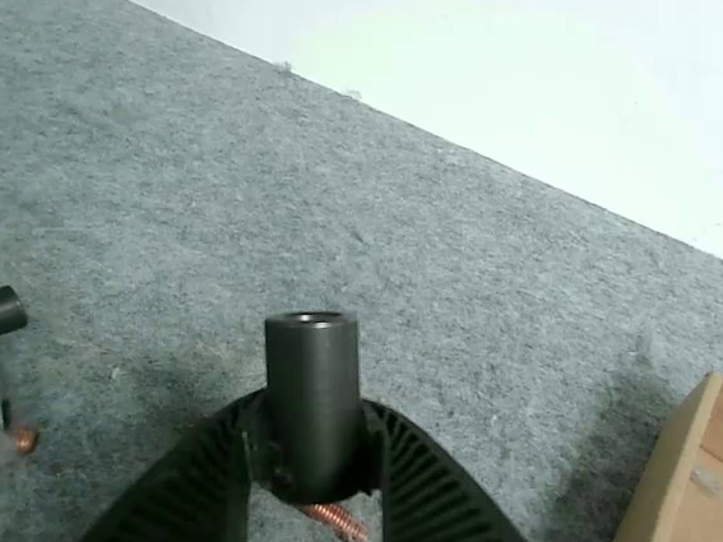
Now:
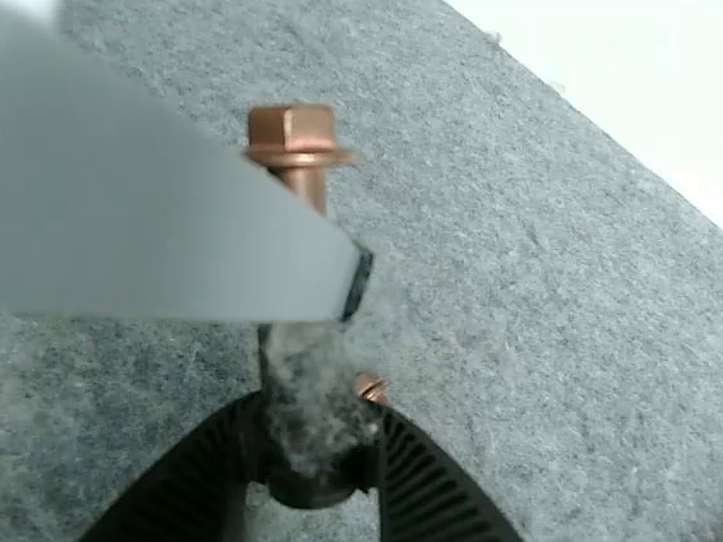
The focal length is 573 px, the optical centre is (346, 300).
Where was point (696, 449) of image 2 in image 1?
[550, 379]
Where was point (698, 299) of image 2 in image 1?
[524, 245]
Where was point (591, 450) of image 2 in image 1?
[451, 414]
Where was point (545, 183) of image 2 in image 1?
[359, 184]
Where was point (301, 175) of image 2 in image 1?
moved
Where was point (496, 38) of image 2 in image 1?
[286, 67]
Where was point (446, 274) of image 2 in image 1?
[279, 296]
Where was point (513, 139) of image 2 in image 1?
[321, 153]
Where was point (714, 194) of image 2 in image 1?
[516, 149]
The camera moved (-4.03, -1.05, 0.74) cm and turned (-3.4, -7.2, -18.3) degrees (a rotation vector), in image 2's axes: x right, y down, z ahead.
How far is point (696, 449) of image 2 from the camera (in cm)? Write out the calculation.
Same point in image 1: (550, 379)
Lens distortion: small
With the camera's turn undone = (550, 379) rotated by (3.4, 7.2, 18.3) degrees = (600, 422)
Disparity in x = 600 - 696 = -96 px
Pixels from centre = 600 - 346 = 254 px
Depth = (focal length * move right - pixels from centre * move ahead) / disparity = (573 * (-4.03) - 254 * 0.74) / (-96) = (-2309.19 - 187.96) / (-96) = -2497.15 / (-96) = 26.0 cm
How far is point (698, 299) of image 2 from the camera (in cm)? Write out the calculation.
Same point in image 1: (524, 245)
Lens distortion: small
With the camera's turn undone = (524, 245) rotated by (3.4, 7.2, 18.3) degrees = (621, 281)
Disparity in x = 621 - 698 = -77 px
Pixels from centre = 621 - 346 = 275 px
Depth = (focal length * move right - pixels from centre * move ahead) / disparity = (573 * (-4.03) - 275 * 0.74) / (-77) = (-2309.19 - 203.5) / (-77) = -2512.69 / (-77) = 32.6 cm
